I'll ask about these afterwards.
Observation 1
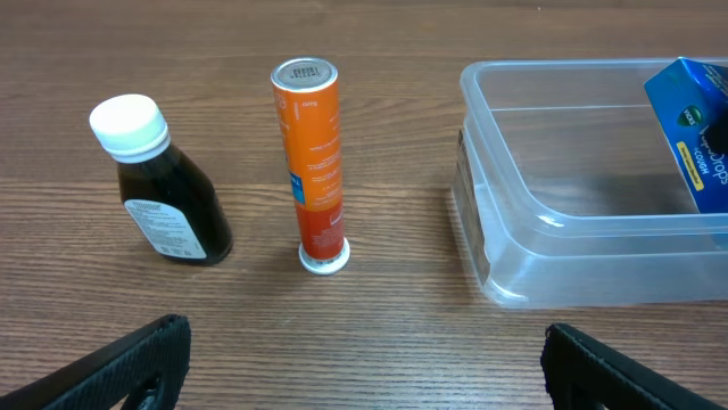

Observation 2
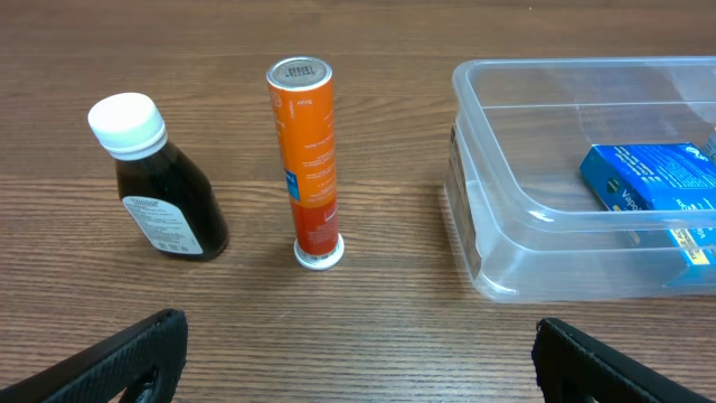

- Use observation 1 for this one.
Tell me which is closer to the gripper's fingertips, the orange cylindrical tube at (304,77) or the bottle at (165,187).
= orange cylindrical tube
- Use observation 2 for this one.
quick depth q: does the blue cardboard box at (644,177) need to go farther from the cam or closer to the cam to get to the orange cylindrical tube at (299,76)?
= closer
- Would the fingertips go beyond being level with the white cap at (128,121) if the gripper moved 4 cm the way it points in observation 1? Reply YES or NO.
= NO
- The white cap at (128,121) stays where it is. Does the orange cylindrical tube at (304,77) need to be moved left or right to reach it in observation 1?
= left
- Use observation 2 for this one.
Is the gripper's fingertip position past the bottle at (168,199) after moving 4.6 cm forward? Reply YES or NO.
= NO
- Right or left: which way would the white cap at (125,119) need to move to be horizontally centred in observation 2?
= right
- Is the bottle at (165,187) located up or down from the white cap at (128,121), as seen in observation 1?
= down
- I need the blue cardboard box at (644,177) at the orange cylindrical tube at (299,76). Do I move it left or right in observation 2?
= left
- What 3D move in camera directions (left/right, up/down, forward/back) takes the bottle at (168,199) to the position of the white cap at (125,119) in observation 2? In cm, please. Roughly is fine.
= 0 to the left, 4 up and 3 back
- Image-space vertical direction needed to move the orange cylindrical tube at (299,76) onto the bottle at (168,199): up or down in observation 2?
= down
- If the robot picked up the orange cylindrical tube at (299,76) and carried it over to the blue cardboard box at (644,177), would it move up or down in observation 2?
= down
